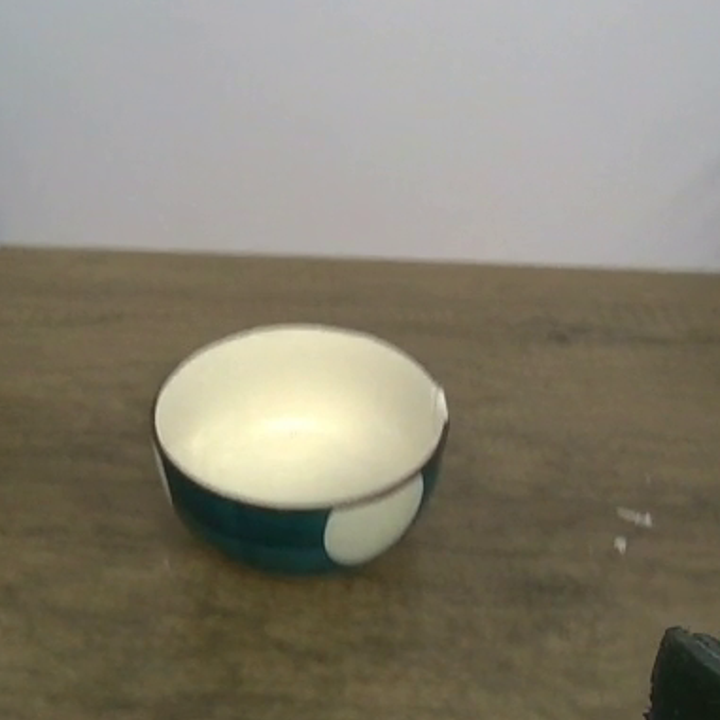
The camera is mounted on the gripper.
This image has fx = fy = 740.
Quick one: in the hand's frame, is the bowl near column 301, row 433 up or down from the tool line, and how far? Down: 0.077 meters.
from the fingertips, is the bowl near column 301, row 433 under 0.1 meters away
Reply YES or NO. NO.
